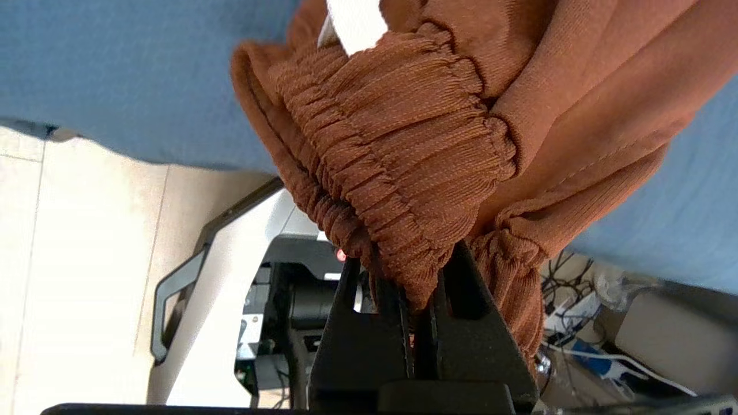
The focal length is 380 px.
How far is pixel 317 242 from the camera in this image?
657 mm

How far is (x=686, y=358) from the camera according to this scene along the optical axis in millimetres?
1073

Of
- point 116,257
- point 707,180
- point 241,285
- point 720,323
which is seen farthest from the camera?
point 720,323

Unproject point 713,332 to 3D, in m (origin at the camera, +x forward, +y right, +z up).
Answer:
(1.047, 0.997, -0.333)

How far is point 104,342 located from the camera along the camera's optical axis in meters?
0.838

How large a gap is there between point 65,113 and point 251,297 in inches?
19.31

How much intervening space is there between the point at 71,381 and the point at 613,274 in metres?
1.556

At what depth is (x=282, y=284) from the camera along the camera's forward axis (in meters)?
0.737

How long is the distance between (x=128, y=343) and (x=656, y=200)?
1042 millimetres

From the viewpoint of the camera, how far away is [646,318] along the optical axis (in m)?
1.182

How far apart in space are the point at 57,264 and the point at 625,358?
1.579 metres

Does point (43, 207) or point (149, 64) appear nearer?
point (149, 64)

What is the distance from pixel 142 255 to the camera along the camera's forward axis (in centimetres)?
81.9

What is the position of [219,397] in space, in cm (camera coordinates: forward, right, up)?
(67.2, -26.1, -32.9)

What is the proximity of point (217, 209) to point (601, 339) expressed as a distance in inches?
51.79

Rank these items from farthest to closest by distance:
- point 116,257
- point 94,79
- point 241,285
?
point 116,257 → point 241,285 → point 94,79

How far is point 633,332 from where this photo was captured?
1204 mm

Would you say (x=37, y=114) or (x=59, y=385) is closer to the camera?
(x=37, y=114)

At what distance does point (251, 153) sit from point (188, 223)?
648 mm

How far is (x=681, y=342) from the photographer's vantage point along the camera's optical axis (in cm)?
109.4

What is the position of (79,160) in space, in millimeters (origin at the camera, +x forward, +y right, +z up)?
(728, -557, 107)

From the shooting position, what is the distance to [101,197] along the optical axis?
758 millimetres

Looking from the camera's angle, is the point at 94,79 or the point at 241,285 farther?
the point at 241,285
